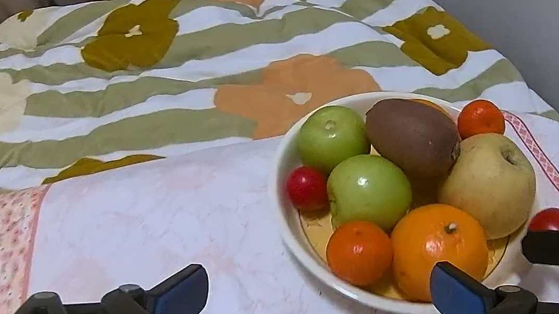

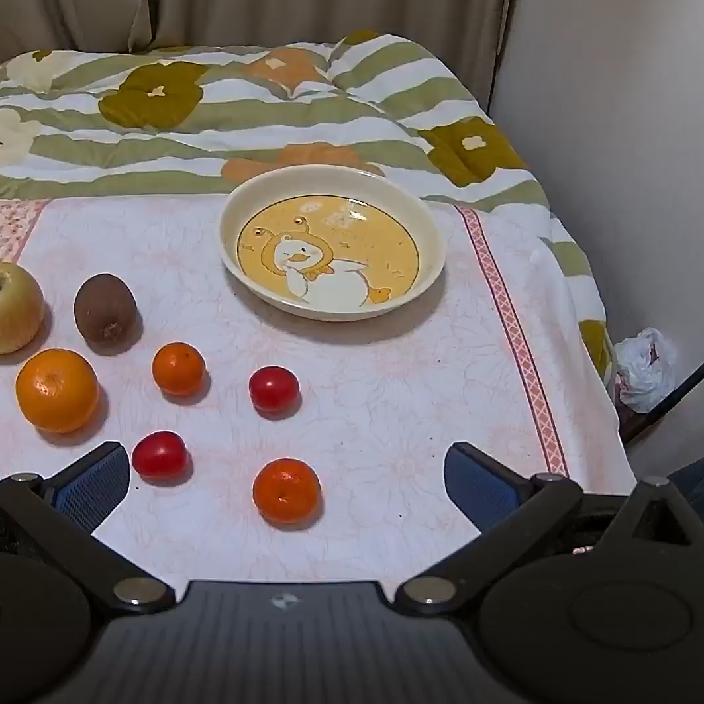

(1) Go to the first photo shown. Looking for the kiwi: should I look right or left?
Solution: right
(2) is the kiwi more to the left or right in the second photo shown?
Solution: left
